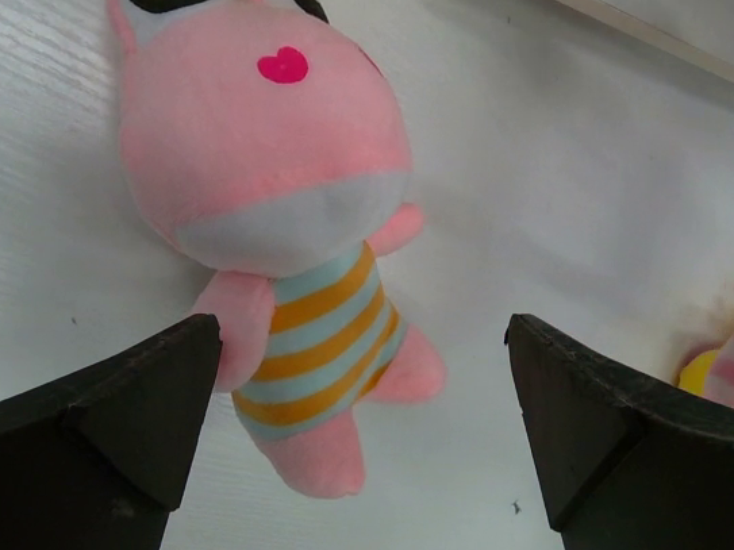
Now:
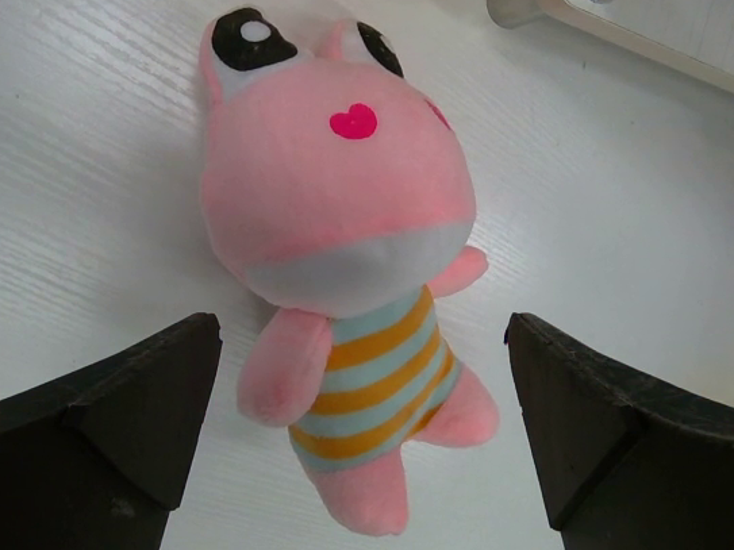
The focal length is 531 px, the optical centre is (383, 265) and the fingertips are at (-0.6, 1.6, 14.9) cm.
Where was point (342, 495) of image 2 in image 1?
[296, 462]
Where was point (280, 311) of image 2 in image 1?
[217, 274]
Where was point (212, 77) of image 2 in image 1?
[123, 23]
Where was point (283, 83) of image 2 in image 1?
[203, 25]
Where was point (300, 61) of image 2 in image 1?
[220, 3]
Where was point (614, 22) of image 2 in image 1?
out of view
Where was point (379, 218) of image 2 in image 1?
[317, 165]
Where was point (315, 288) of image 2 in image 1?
[254, 246]
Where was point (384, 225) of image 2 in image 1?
[323, 172]
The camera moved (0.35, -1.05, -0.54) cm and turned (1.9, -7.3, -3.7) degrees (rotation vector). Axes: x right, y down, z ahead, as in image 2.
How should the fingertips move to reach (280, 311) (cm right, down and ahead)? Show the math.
Same point in image 1: (217, 274)
Lens distortion: small
With the camera's turn undone = (217, 274) rotated by (-1.9, 7.3, 3.7) degrees = (288, 283)
Disparity in y = 283 - 311 = -28 px
Pixels from centre = 283 - 265 = 18 px
Depth = (focal length · move down - pixels from centre · move ahead) / disparity = (531 · (-1.05) - 18 · (-0.54)) / (-28) = (-557.55 - (-9.72)) / (-28) = -547.83 / (-28) = 19.6 cm
Right of the camera = (x - centre x) · depth / focal length = (280 - 383) · 19.6 / 531 = -3.8 cm
Down from the camera = (y - centre y) · depth / focal length = (311 - 265) · 19.6 / 531 = 1.7 cm
Offset = (right, down, depth) - fingertips = (-3.8, 1.7, 19.6) - (-0.6, 1.6, 14.9) = (-3.2, 0.1, 4.7) cm
Between the fingers? no
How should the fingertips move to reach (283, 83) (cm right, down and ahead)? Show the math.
Same point in image 1: (203, 25)
Lens distortion: small
With the camera's turn undone = (203, 25) rotated by (-1.9, 7.3, 3.7) degrees = (292, 45)
Disparity in y = 45 - 83 = -38 px
Pixels from centre = 45 - 265 = -220 px
Depth = (focal length · move down - pixels from centre · move ahead) / disparity = (531 · (-1.05) - (-220) · (-0.54)) / (-38) = (-557.55 - 118.8) / (-38) = -676.35 / (-38) = 17.8 cm
Right of the camera = (x - centre x) · depth / focal length = (283 - 383) · 17.8 / 531 = -3.4 cm
Down from the camera = (y - centre y) · depth / focal length = (83 - 265) · 17.8 / 531 = -6.1 cm
Offset = (right, down, depth) - fingertips = (-3.4, -6.1, 17.8) - (-0.6, 1.6, 14.9) = (-2.8, -7.7, 2.9) cm
Between the fingers? no
